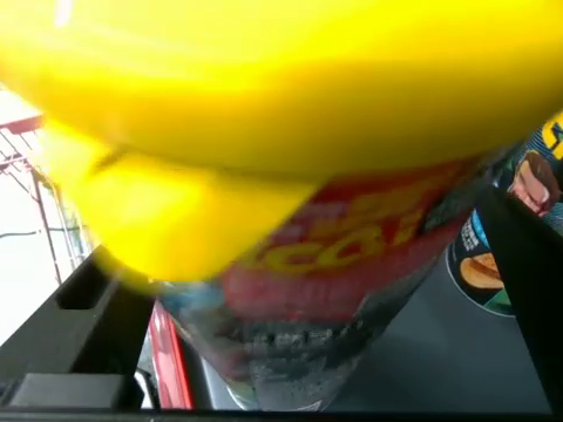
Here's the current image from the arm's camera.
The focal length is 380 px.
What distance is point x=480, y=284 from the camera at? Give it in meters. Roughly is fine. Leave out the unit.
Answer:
0.22
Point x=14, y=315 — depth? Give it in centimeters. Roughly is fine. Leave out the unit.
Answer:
122
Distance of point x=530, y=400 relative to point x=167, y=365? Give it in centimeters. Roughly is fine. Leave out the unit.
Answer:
20
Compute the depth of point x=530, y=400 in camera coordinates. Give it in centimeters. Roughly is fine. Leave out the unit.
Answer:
20
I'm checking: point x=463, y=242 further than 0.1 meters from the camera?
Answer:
yes
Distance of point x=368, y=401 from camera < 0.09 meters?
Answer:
no
